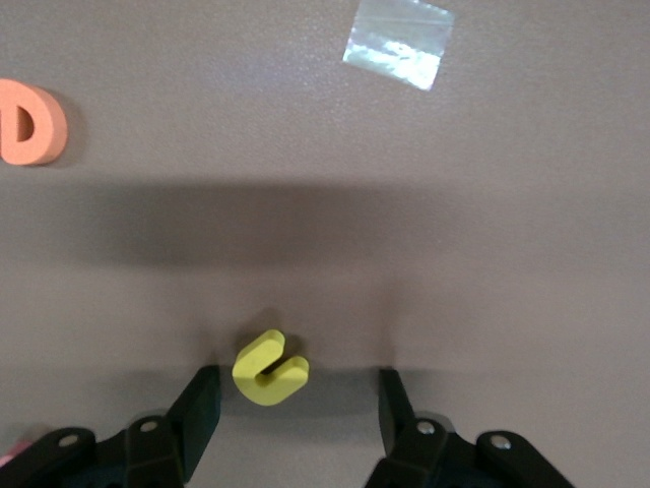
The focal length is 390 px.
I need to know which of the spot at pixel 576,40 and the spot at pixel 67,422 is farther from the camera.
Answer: the spot at pixel 67,422
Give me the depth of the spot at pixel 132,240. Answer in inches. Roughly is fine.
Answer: 5 inches
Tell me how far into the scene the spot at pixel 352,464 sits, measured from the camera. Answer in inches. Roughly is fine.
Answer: 6 inches
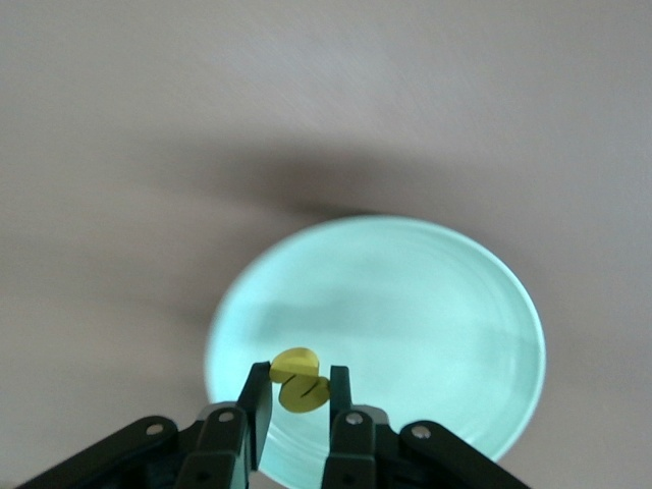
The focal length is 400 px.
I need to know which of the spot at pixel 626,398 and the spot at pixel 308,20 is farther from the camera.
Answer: the spot at pixel 626,398
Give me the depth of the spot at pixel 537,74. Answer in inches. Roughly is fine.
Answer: 8 inches
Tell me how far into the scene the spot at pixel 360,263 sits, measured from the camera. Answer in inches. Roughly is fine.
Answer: 9 inches
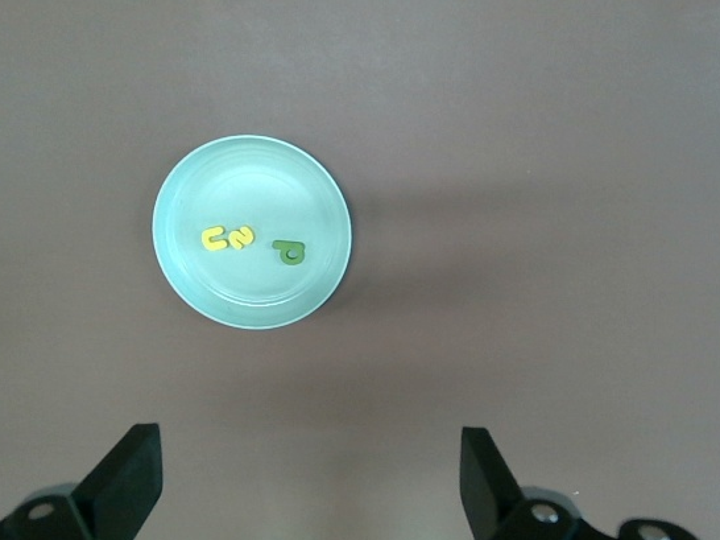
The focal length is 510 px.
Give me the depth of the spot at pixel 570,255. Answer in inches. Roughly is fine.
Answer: 21 inches
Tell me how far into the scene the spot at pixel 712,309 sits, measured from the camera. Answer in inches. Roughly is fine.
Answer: 22 inches
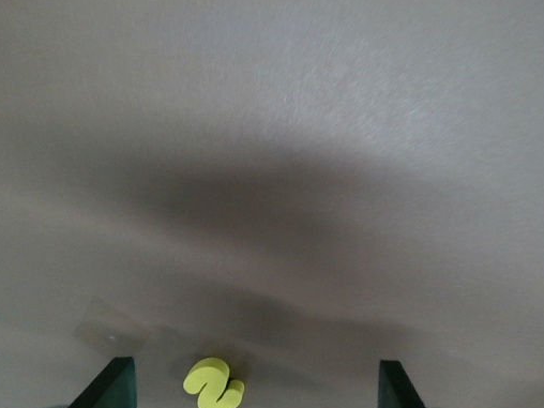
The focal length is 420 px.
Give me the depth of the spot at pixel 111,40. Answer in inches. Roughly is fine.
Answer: 7 inches
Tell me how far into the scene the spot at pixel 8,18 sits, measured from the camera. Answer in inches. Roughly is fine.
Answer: 7 inches
